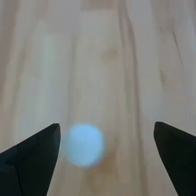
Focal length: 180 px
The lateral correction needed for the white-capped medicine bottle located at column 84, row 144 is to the left.
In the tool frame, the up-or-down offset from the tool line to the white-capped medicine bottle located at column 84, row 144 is 0.3 inches down.
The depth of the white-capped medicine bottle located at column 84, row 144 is 4.3 inches.
